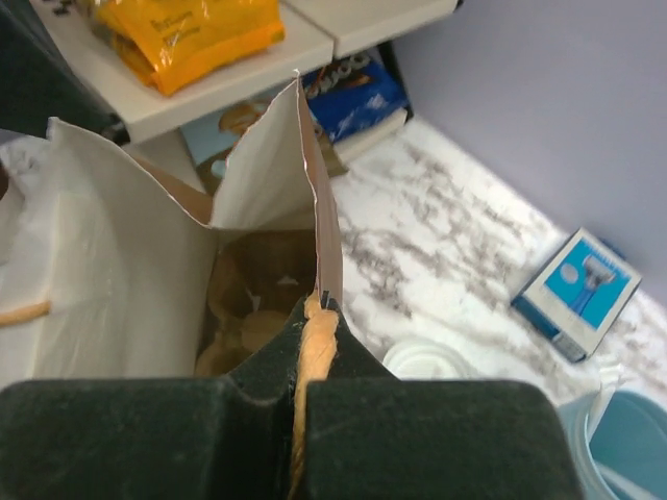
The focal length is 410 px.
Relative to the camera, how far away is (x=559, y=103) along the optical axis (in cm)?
58.2

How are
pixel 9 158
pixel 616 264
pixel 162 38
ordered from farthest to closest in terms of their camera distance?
pixel 616 264
pixel 9 158
pixel 162 38

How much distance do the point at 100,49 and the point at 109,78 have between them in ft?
0.131

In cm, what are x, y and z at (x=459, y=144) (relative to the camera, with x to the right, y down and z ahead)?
(22.1, -19.4, 73.4)

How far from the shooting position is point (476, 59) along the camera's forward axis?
2.070 feet

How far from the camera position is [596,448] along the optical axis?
1.292 ft

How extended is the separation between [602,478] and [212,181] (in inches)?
20.05

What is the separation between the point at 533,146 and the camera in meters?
0.644

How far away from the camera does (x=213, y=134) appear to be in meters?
0.558

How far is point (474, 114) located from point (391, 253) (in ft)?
0.996

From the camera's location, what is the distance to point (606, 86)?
530 mm

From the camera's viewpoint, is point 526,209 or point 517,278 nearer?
point 517,278

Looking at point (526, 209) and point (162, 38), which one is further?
point (526, 209)

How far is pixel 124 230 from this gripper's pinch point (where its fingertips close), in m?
0.091

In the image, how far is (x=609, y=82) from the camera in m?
0.525

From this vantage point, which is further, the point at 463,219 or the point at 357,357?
the point at 463,219

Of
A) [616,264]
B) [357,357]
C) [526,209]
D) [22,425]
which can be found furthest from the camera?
[526,209]

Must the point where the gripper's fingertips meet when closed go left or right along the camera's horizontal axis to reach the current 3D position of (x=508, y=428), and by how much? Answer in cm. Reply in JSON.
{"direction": "right", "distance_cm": 1.9}

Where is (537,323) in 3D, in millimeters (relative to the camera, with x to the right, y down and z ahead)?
(272, 96, 550)

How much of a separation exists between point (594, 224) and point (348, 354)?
0.689 metres

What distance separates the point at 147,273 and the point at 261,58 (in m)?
0.268

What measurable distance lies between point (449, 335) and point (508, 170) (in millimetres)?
339

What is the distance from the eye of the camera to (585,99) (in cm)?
55.5

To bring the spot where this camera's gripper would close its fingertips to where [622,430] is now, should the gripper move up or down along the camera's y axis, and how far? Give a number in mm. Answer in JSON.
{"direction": "down", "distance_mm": 151}

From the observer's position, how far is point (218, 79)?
1.160 ft

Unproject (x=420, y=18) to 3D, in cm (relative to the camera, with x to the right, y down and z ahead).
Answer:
(10.7, -29.9, 51.8)

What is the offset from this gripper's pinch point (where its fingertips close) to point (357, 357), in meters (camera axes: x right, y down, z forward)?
(0.011, 0.004, -0.059)
